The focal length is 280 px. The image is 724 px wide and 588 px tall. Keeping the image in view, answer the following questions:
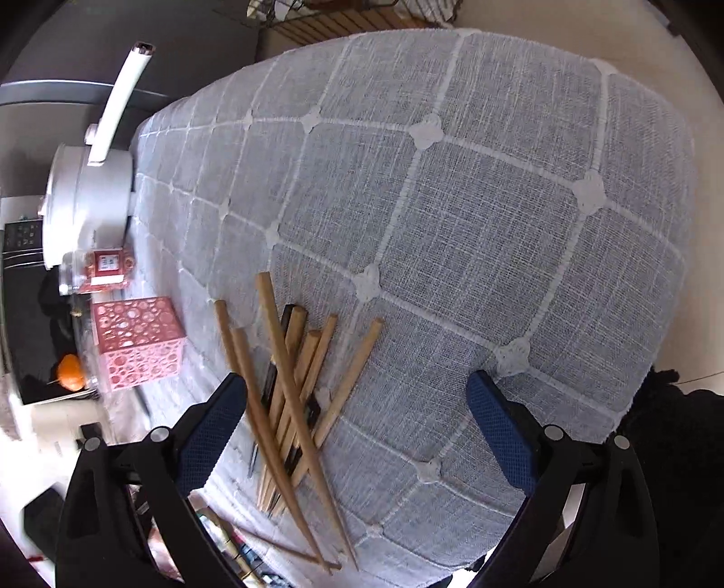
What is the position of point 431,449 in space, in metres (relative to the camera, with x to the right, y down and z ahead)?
(0.036, 0.073, 0.118)

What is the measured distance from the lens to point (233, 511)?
28.1 centimetres

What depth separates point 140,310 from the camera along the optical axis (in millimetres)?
238

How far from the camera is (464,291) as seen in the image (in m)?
0.105

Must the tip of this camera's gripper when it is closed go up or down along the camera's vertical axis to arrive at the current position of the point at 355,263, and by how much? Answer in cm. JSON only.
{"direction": "up", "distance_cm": 5.3}

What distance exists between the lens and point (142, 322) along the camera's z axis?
0.229 metres

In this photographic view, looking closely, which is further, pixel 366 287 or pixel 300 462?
pixel 300 462

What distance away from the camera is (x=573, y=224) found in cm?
7.7

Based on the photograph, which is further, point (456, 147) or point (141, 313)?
point (141, 313)

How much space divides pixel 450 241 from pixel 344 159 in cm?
6.8

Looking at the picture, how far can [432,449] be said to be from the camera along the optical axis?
0.387 ft

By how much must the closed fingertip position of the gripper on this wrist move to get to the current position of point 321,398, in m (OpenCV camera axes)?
(-0.021, 0.020, 0.023)

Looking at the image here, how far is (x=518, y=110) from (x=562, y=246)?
0.059 m

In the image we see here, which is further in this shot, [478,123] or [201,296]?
[201,296]

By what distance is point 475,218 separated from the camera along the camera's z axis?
9.8 cm

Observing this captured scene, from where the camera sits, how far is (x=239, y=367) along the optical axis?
18.9cm

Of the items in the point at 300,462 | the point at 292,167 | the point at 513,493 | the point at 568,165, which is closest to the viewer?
the point at 568,165

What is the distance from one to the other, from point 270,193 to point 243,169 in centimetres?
4.2

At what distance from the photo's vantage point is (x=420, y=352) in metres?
0.118

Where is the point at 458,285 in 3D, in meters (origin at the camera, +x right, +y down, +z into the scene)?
(0.040, -0.006, 0.106)

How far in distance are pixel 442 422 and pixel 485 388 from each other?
0.034m

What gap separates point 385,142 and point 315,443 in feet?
0.574

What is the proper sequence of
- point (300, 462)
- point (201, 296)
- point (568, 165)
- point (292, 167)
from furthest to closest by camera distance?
1. point (201, 296)
2. point (300, 462)
3. point (292, 167)
4. point (568, 165)

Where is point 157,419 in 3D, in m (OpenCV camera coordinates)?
(-0.380, 0.229, 0.392)

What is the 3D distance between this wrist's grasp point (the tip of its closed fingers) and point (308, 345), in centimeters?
3.6

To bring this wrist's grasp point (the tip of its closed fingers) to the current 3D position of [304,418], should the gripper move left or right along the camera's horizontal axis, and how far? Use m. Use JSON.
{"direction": "left", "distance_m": 0.034}

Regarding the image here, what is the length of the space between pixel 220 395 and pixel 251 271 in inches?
4.24
